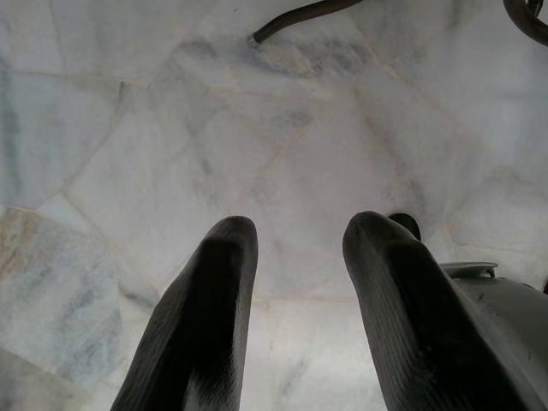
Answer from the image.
- is pixel (x=62, y=324) closer than 100cm to the camera
(yes/no)
- Yes.
- Seen from the camera, which is farther off, pixel (x=92, y=333) or pixel (x=495, y=213)?
- Pixel (x=92, y=333).
- I want the one farther from the camera, pixel (x=2, y=229) or pixel (x=477, y=53).
- Pixel (x=2, y=229).
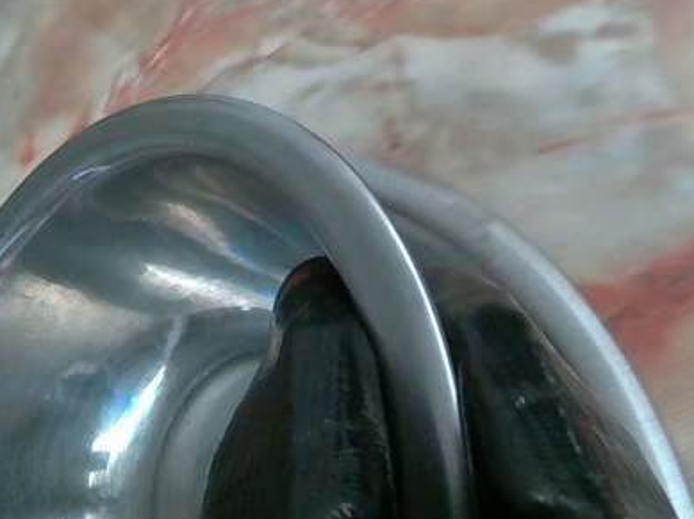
- is pixel (x=388, y=77) closer than 13cm to the camera
(yes/no)
- No.
- Seen from the camera, which is farther off, pixel (x=627, y=309) or pixel (x=38, y=95)?
- Pixel (x=38, y=95).
- I want the one farther from the camera, pixel (x=195, y=140) or pixel (x=191, y=45).
- Pixel (x=191, y=45).
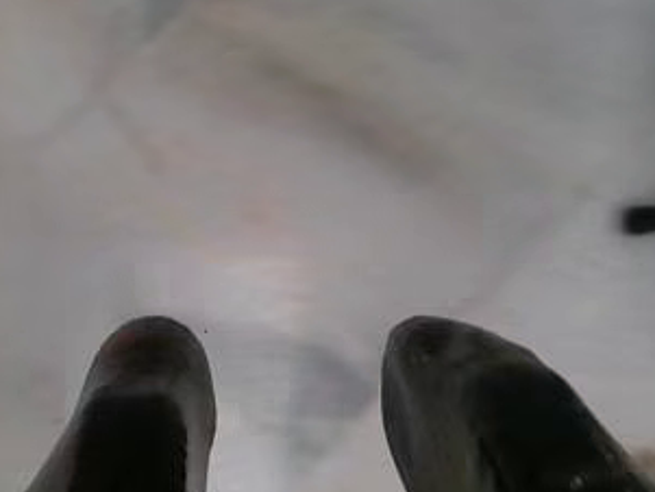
- is pixel (x=471, y=53) closer than 38cm to the camera
(yes/no)
- No.
- Seen from the camera, which is farther off, pixel (x=636, y=120) or pixel (x=255, y=305)?
- Pixel (x=636, y=120).
- I want the one farther from the camera, pixel (x=353, y=373) or pixel (x=603, y=210).
- Pixel (x=603, y=210).
